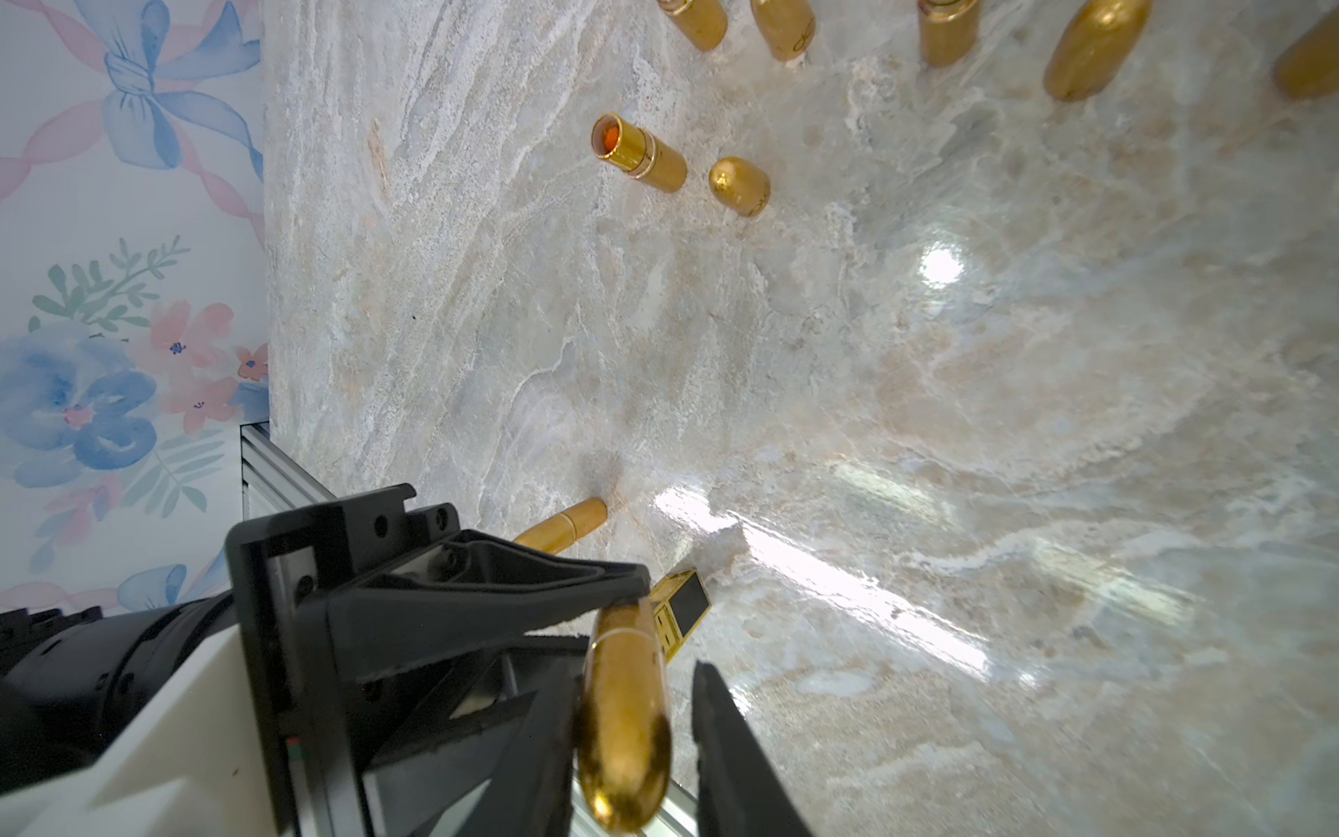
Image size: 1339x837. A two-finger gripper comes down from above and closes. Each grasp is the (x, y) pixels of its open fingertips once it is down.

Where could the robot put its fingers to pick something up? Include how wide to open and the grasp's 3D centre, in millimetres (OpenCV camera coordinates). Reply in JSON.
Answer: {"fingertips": [[612, 169], [683, 149]], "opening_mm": 39, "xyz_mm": [3, -113, 219]}

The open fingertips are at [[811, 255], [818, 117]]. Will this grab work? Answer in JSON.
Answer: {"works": false, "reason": "misses"}

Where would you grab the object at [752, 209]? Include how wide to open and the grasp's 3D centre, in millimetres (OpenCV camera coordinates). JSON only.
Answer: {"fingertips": [[723, 235], [776, 145]], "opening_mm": 41, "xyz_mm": [50, -97, 215]}

